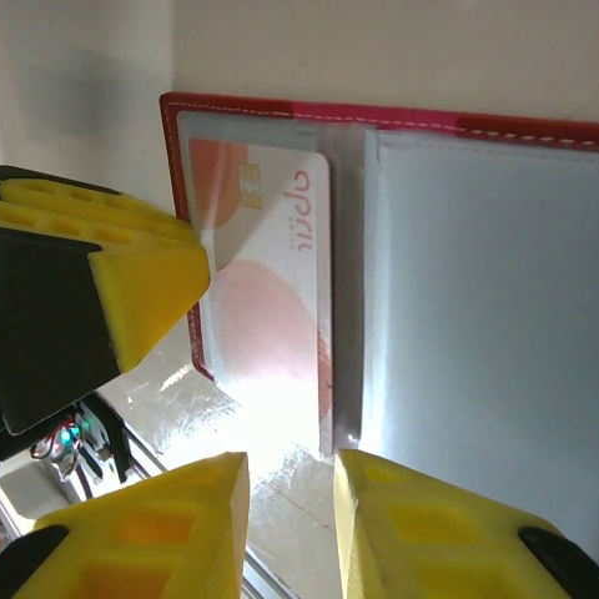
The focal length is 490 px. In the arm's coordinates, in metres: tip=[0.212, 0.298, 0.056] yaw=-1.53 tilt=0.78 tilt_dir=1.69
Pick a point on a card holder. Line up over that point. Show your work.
Card holder: at (506, 302)
Spot straight below the gripper: (399, 388)
Offset right in the picture ≈ 0.018 m
Offset up in the picture ≈ 0.030 m
Picture right, in the arm's axes = (cos(yaw), sin(yaw)) = (cos(-1.53), sin(-1.53)) = (0.041, -0.999)
Picture up, in the arm's axes = (-sin(yaw), cos(yaw)) = (0.999, 0.041)
Move = offset right × picture right + offset up × picture up = 0.018 × (0.041, -0.999) + 0.030 × (0.999, 0.041) = (0.031, -0.017) m
New position = tip + move = (0.212, 0.298) + (0.031, -0.017) = (0.243, 0.281) m
Length of the move = √(0.031² + (-0.017)²) = 0.035 m
Lined up before the move (within 0.02 m)? 0.035 ≥ 0.02, so no
